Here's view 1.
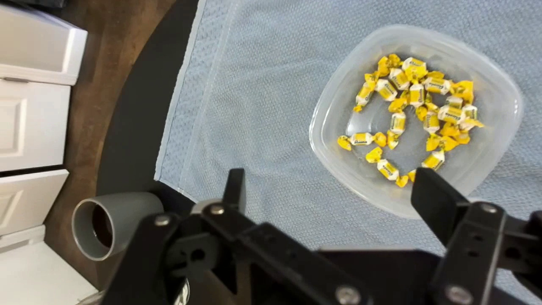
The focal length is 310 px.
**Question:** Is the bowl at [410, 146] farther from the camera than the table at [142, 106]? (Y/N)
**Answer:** N

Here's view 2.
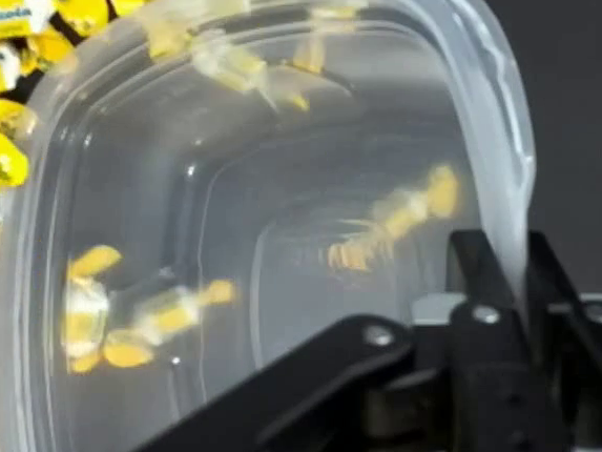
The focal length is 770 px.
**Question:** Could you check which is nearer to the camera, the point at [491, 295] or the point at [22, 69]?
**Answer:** the point at [491, 295]

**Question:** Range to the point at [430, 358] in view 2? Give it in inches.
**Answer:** about 4.8 in

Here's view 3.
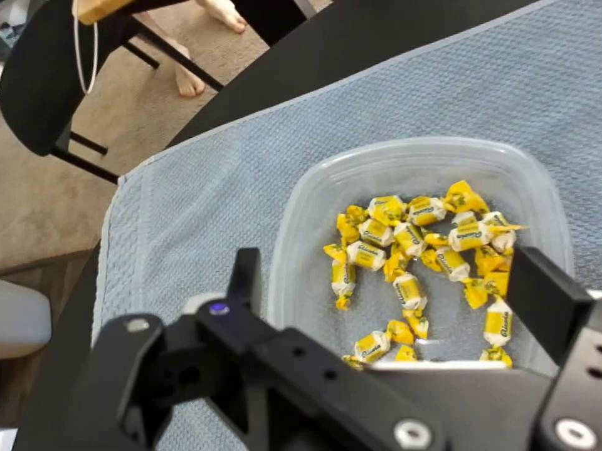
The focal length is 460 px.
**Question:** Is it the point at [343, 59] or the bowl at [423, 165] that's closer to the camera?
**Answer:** the bowl at [423, 165]

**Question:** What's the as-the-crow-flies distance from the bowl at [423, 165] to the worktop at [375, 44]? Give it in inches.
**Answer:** about 5.8 in

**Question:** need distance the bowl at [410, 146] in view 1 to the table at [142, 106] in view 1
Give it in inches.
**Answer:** about 16.3 in

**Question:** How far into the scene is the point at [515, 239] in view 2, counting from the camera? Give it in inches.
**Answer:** about 6.1 in

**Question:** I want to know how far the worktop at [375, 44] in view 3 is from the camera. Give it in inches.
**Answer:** about 15.4 in

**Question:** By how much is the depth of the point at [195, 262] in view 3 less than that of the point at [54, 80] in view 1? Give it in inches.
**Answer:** 46.0 in

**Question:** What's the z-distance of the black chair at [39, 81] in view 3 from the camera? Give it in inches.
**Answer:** about 51.7 in

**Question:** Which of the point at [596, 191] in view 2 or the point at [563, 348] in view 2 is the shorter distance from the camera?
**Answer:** the point at [563, 348] in view 2

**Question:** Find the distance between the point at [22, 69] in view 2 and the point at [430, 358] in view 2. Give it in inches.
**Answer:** about 6.9 in

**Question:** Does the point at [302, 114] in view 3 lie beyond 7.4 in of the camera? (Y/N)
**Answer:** Y

